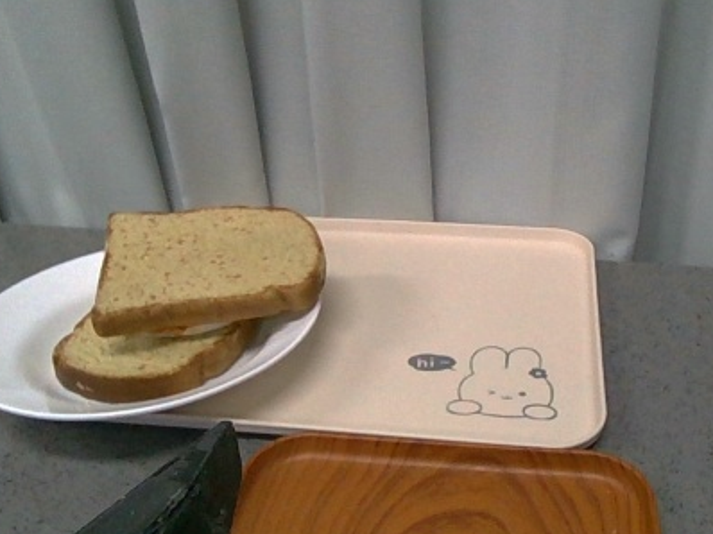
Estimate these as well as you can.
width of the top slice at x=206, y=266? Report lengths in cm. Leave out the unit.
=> 14
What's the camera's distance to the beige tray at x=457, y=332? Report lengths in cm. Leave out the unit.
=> 53
